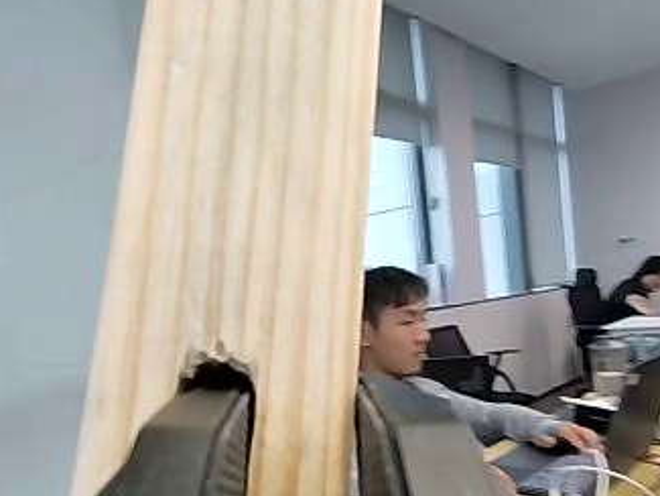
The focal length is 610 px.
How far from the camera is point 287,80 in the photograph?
0.107m

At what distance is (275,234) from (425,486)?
0.160 feet

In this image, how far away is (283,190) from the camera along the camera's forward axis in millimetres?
102

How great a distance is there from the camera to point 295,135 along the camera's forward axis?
105mm

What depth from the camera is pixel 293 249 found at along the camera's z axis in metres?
0.099

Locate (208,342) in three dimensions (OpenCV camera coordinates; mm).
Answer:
(-19, 14, 93)

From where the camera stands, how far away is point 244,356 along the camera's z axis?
0.302 ft

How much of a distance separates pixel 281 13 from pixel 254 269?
4.4cm

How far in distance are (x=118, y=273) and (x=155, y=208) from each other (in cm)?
1.2

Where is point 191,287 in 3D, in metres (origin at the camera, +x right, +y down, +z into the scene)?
(-0.022, 0.006, 0.095)

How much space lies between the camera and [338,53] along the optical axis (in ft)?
0.363

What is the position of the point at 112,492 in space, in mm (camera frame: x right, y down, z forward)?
(-24, 26, 63)

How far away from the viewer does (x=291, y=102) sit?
0.106 metres

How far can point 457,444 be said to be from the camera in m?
0.073

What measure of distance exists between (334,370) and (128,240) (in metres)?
0.039

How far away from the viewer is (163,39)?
0.359 ft
